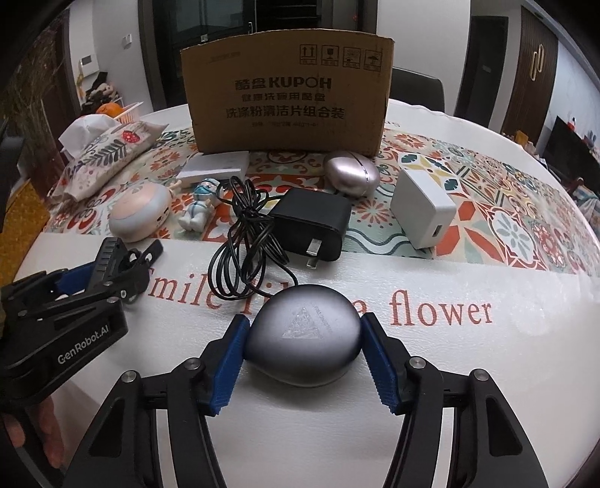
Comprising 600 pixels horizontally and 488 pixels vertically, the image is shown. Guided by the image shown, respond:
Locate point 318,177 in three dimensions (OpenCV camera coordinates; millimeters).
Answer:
(15, -82, 223)

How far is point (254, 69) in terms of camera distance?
17.2cm

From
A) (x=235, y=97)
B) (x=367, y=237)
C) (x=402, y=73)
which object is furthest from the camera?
(x=402, y=73)

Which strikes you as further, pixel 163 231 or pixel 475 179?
pixel 475 179

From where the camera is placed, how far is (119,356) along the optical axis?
109mm

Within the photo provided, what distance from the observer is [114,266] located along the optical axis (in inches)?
4.96

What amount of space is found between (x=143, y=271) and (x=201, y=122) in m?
0.193

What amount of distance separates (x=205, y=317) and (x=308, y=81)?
229 mm

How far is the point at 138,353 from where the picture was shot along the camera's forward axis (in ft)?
0.369

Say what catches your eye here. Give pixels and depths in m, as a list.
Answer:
- grey rounded pebble-shaped case (304, 338): 0.097 m
- metallic egg-shaped case (351, 173): 0.185 m
- cardboard box (289, 101): 0.203 m
- white charger (426, 207): 0.141 m

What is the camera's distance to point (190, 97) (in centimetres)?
19.4

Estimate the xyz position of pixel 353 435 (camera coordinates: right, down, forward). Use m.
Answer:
(0.025, 0.090, 0.090)

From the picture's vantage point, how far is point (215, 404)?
0.060 meters

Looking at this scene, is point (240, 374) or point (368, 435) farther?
point (240, 374)

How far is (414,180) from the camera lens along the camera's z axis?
0.489ft

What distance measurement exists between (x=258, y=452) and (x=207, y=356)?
6.2cm

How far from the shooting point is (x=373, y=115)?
205mm

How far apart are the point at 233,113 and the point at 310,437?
294 mm
